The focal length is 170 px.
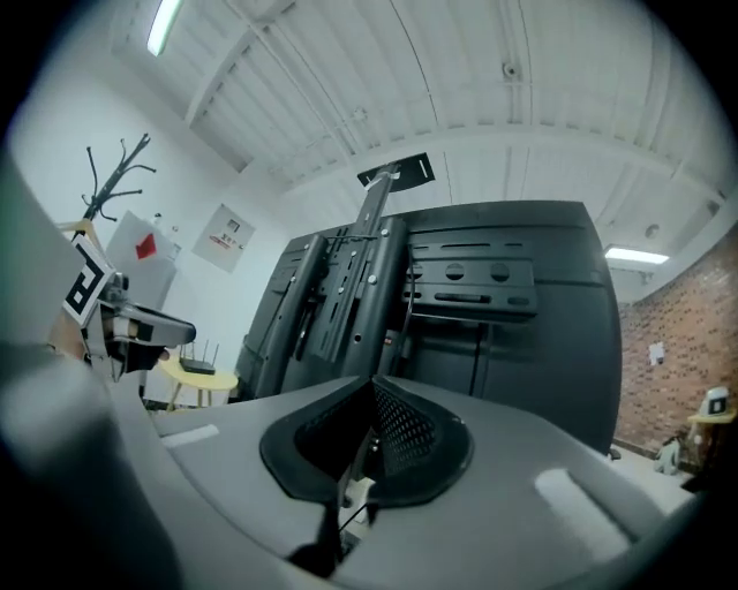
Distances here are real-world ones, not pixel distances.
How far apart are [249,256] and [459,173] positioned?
7.697 ft

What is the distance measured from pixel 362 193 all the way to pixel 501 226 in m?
1.925

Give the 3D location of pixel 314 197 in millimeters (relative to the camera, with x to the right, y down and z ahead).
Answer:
(-762, -1279, 2112)

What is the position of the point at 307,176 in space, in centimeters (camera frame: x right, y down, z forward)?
(-75.6, -137.8, 178.1)

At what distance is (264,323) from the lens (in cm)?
60.1

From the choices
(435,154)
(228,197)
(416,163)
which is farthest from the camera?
(228,197)

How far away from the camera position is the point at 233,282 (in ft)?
5.251

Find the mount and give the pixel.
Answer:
(370,288)

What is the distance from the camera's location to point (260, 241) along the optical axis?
1828mm

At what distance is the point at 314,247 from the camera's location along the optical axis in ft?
1.455

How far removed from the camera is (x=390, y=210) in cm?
204.5

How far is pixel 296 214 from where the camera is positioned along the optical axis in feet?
7.432

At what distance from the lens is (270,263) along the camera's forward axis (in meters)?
1.988

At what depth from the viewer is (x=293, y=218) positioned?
2213 millimetres

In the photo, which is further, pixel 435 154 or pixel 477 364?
pixel 435 154

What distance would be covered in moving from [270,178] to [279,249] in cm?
94.6

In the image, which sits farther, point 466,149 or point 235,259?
point 235,259

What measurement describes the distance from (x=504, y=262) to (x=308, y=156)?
2110 millimetres
